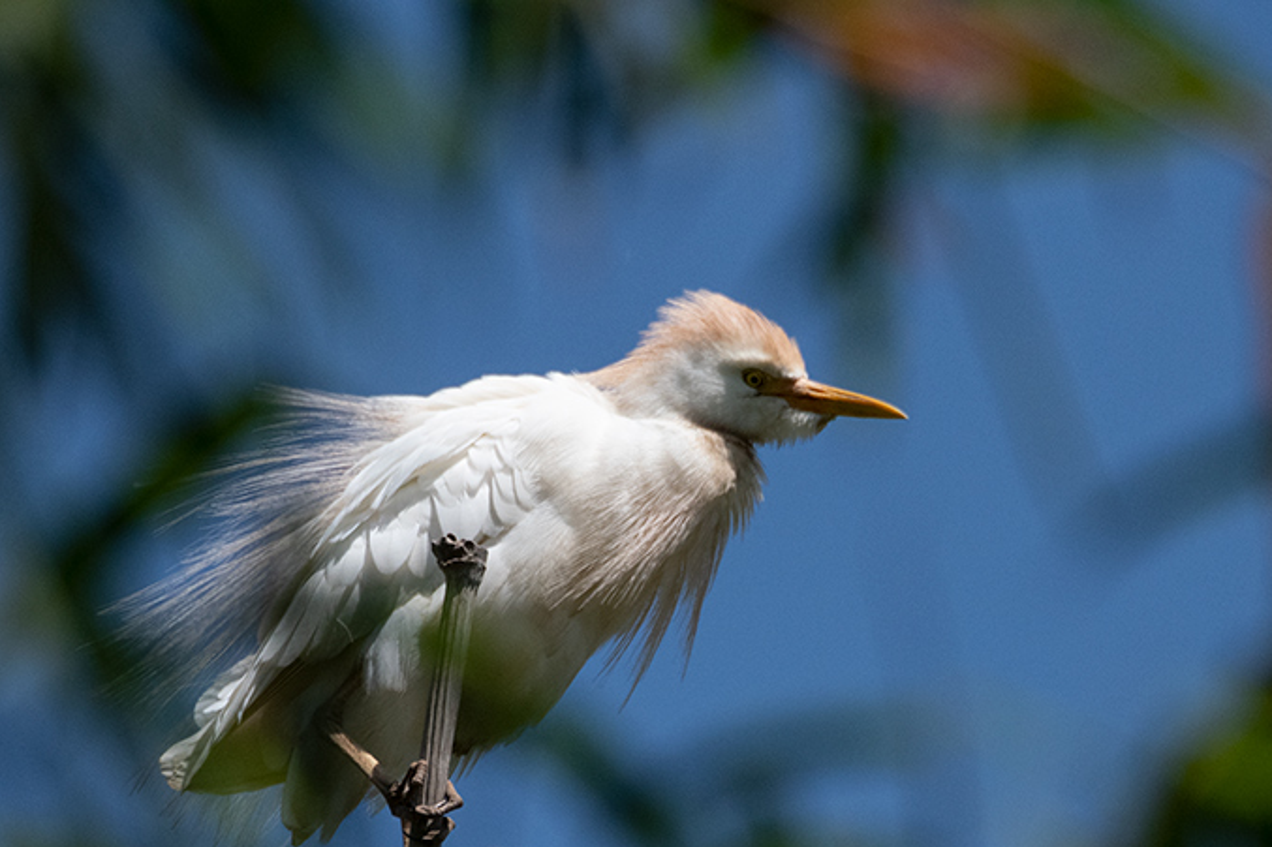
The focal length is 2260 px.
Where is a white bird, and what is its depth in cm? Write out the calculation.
Position in the image: (500, 483)
Endpoints: (162, 759), (805, 370)
Apparent size = √((805 - 162)² + (759 - 370)²) = 752 px
Actual size ≈ 34.0 cm
Depth = focal length × actual size / apparent size = 2260 × 34.0 / 752 = 102.2 cm
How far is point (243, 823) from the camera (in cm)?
110.4
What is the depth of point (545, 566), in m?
0.993
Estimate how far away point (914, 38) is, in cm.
83.2
